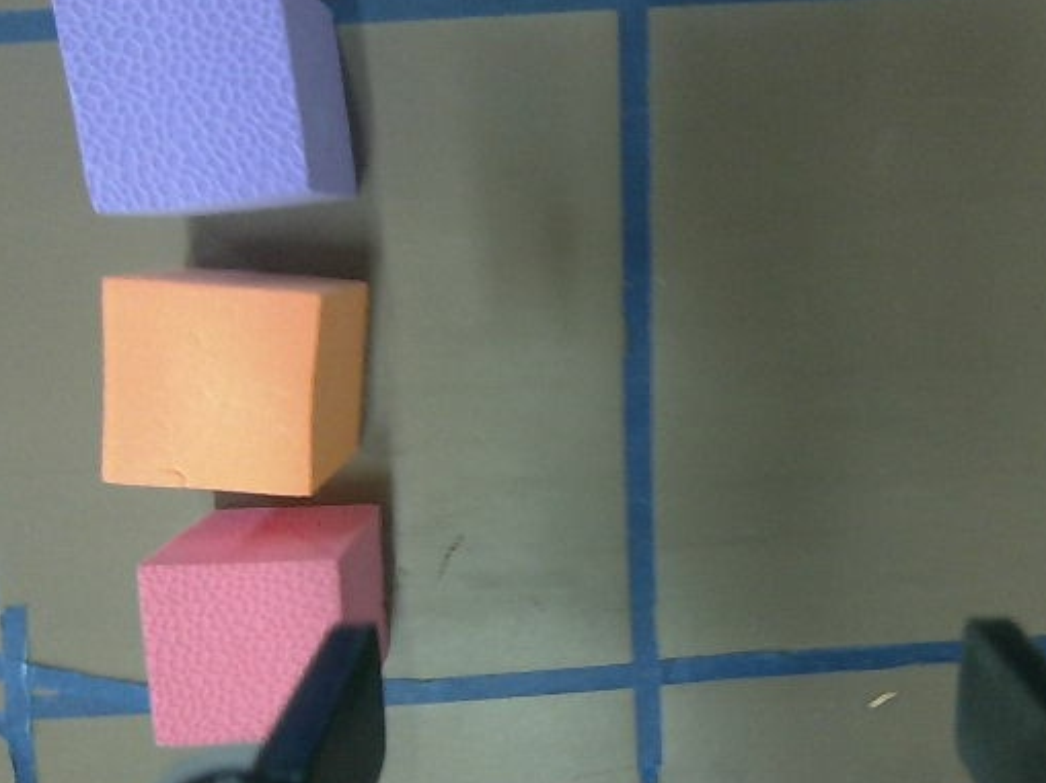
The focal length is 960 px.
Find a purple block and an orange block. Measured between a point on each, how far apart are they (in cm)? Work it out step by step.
Purple block: pixel (202, 70), depth ≈ 25.1 cm
Orange block: pixel (235, 368), depth ≈ 26.9 cm
Offset across the image ≈ 7.7 cm
Depth offset = 26.9 - 25.1 = 1.8 cm
Total distance = √(offset across the image² + depth offset²) = √(7.7² + 1.8²) = 7.9 cm
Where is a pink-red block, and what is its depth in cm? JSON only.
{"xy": [243, 594], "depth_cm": 29.0}
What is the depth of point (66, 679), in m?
0.35
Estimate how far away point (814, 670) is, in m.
0.36
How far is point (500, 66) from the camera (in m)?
0.31
